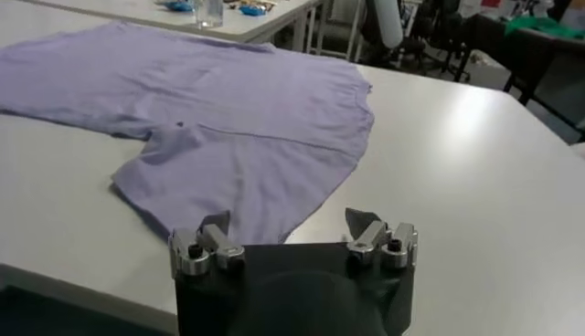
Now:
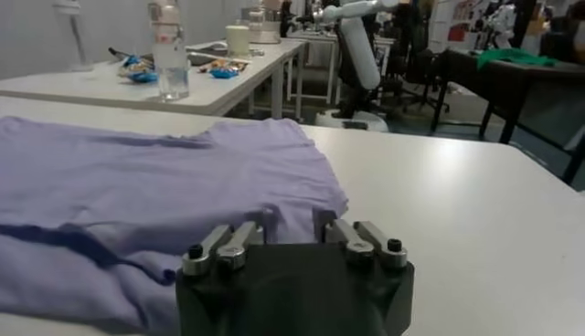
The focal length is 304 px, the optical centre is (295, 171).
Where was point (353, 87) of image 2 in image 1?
[374, 44]
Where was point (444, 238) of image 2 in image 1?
[428, 138]
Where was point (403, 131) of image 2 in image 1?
hidden
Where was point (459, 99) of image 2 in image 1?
[482, 70]
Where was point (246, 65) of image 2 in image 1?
[272, 6]
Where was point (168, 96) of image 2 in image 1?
[204, 23]
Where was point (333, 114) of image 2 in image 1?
hidden
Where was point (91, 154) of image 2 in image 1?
[149, 58]
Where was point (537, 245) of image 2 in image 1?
[497, 150]
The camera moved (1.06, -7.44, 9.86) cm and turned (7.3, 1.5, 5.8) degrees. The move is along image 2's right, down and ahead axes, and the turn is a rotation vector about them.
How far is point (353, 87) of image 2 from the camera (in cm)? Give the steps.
Match in image 1: (374, 44)
Lens distortion: small
Without the rotation = (374, 44) rotated by (-7.3, -1.5, -5.8) degrees = (352, 82)
Shift in y = 82 − 87 = -5 px, too small to triangulate
Depth ≈ 231.7 cm
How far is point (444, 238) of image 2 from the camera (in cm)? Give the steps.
Match in image 1: (428, 138)
Lens distortion: small
Without the rotation = (428, 138) rotated by (-7.3, -1.5, -5.8) degrees = (416, 164)
Shift in y = 164 − 238 = -74 px
Pixels from centre = 164 − 171 = -7 px
Depth = (focal length × move down − pixels from centre × move ahead) / shift = (304 × (-7.44) − (-7) × 9.86) / (-74) = (-2261.76 − (-69.02)) / (-74) = -2192.74 / (-74) = 29.6 cm
